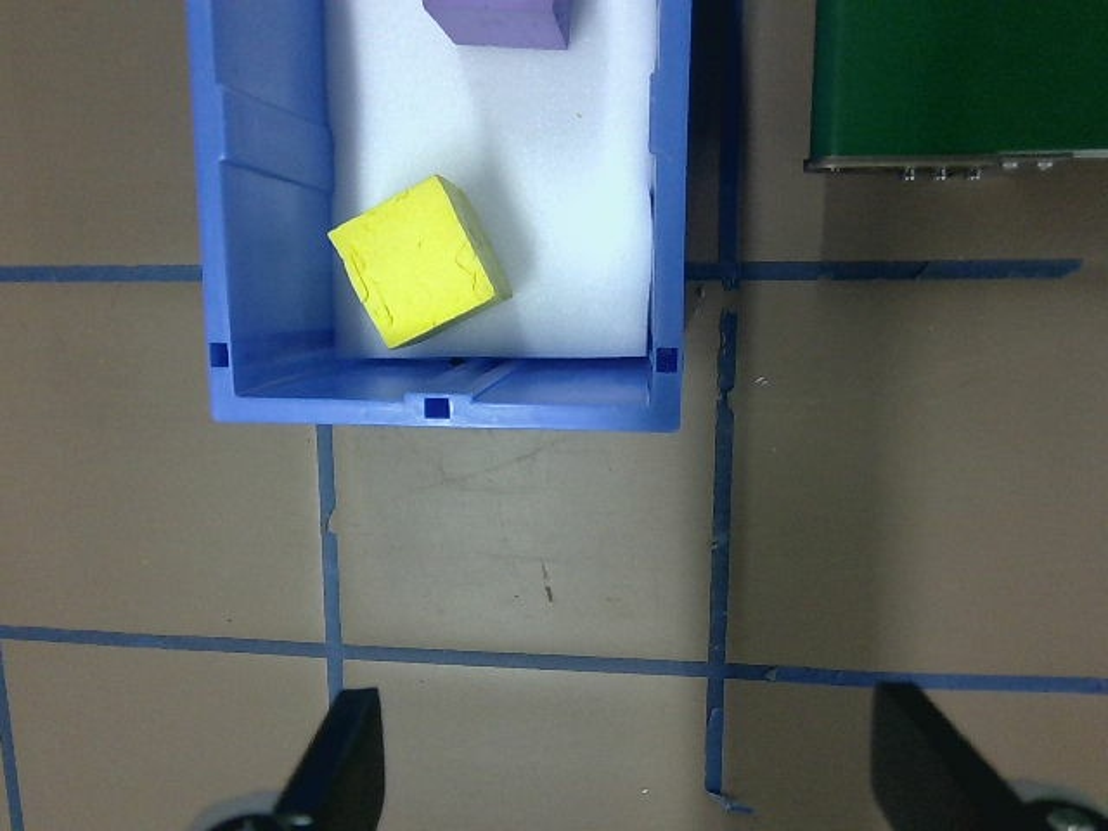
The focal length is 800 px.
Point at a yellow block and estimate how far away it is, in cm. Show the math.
Location: (418, 255)
Endpoints: (390, 199), (449, 322)
Size in pixels = sqrt((449 - 390)^2 + (322 - 199)^2) = 136 px
True size ≈ 6.2 cm
Depth = focal length * true size / size in pixels = 800 * 6.2 / 136 = 36.5 cm
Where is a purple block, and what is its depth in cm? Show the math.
Location: (528, 26)
Endpoints: (440, 25), (568, 25)
Size in pixels = 568 - 440 = 128 px
True size ≈ 6.1 cm
Depth = focal length * true size / size in pixels = 800 * 6.1 / 128 = 38.1 cm
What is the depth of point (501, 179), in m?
0.42
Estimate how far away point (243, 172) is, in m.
0.34
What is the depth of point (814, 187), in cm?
42.7
